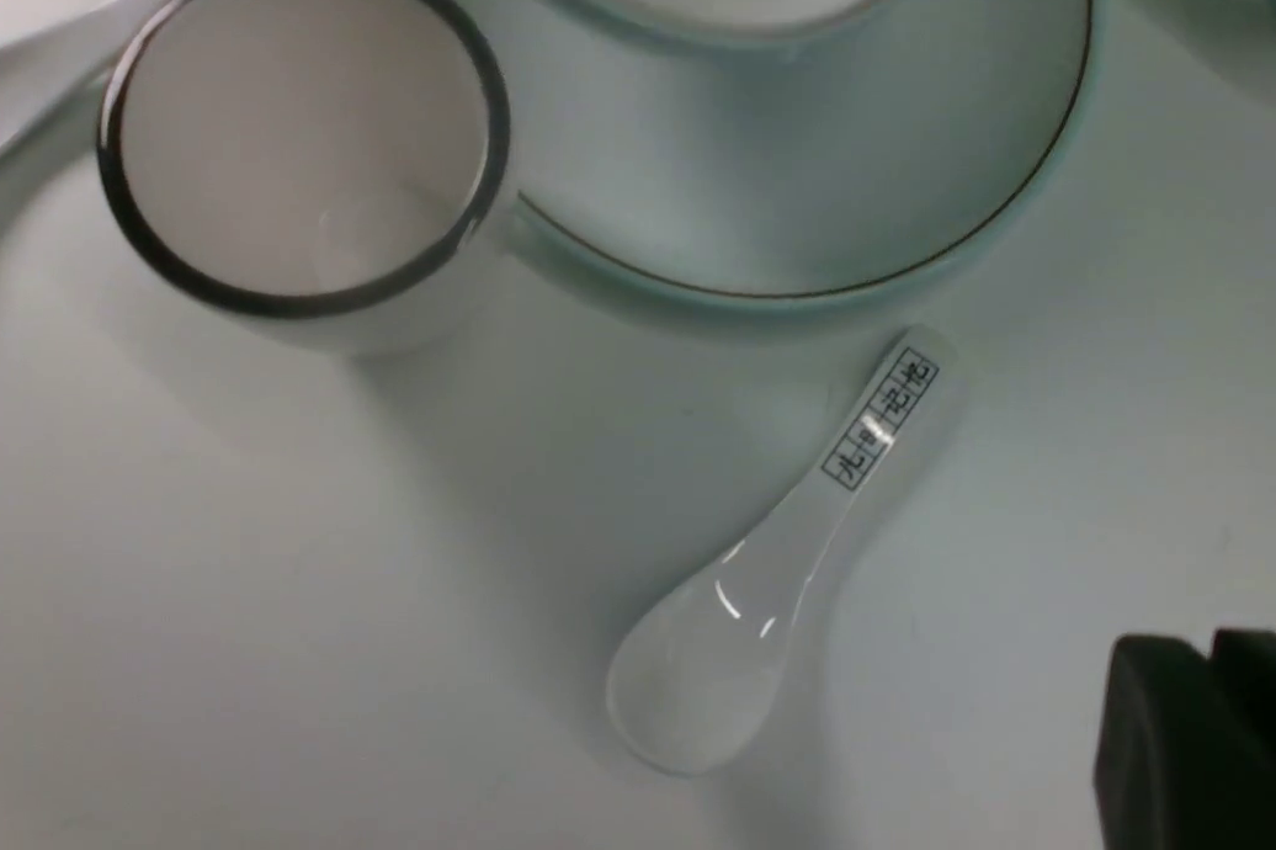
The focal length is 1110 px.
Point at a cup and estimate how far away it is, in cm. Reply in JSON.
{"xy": [304, 121], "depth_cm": 25.3}
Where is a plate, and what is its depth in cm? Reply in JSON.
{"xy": [742, 180], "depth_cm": 30.4}
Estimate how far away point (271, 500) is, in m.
0.278
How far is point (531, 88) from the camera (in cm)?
30.3
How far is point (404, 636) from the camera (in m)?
0.274
